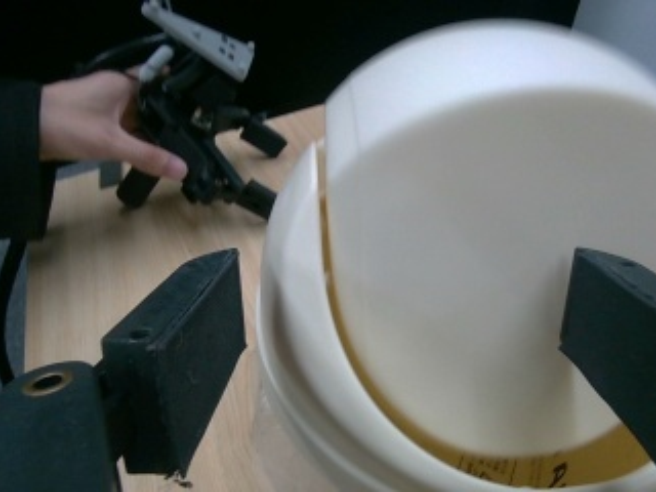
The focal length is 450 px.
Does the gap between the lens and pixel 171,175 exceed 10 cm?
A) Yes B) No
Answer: A)
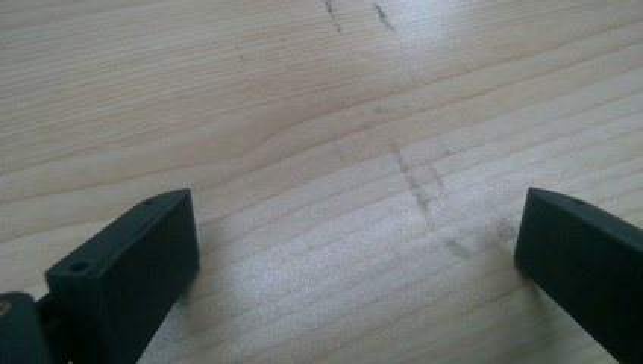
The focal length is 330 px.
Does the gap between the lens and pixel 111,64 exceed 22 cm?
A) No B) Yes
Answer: A)
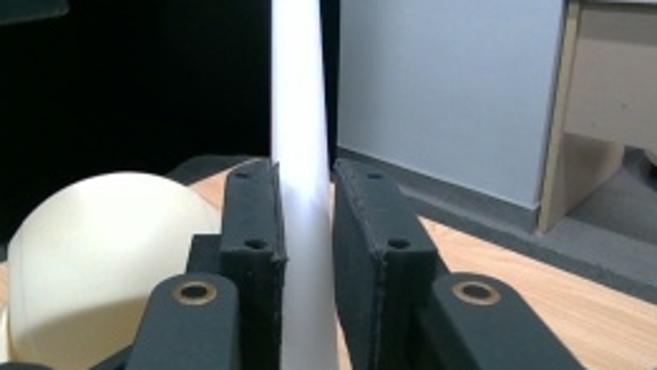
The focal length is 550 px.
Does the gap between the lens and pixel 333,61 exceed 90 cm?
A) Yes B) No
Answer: A)
